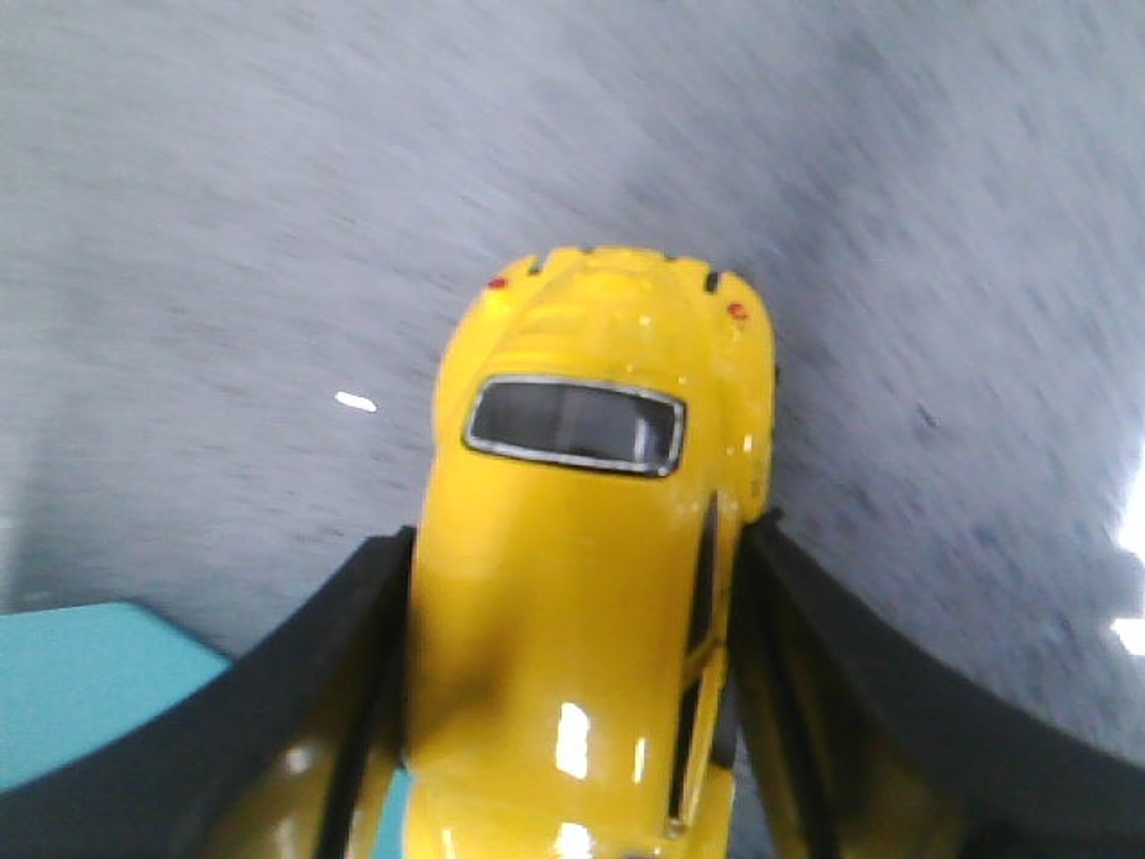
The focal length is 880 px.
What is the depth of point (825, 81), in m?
0.199
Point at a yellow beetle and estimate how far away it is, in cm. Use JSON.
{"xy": [605, 394], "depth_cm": 10.8}
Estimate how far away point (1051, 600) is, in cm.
18.2
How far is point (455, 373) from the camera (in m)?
0.121
